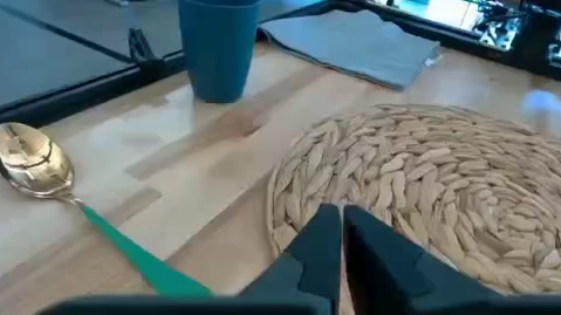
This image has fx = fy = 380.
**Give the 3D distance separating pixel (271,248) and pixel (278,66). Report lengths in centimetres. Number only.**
30

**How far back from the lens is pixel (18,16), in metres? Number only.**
3.08

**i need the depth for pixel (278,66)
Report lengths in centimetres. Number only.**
49

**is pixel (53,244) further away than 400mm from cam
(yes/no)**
no

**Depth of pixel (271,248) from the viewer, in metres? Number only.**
0.25

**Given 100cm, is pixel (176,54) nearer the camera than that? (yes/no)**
yes

